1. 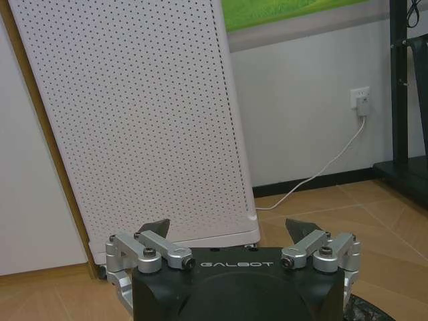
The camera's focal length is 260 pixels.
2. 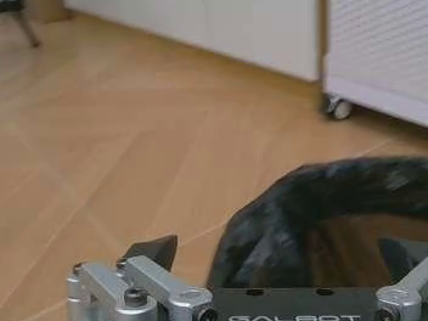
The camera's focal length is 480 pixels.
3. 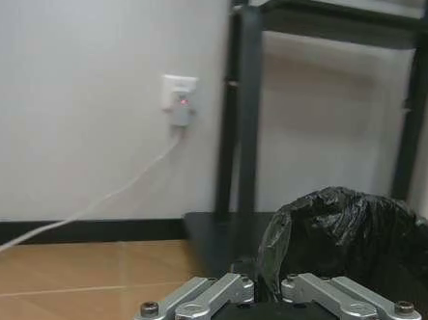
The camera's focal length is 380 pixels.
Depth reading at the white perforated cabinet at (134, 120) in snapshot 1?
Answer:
About 744mm from the camera.
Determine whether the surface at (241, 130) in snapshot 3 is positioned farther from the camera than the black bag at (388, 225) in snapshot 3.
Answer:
Yep.
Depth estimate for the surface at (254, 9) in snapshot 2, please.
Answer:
The depth is 1103mm.
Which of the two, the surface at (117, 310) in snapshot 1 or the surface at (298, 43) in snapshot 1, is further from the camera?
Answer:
the surface at (298, 43) in snapshot 1
